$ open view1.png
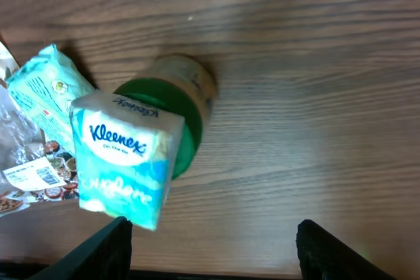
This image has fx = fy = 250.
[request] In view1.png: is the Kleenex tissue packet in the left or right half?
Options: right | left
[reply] left
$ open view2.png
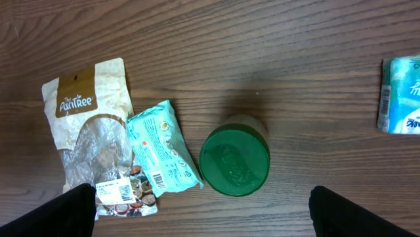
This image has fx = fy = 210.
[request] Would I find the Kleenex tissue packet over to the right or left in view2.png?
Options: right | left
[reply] right
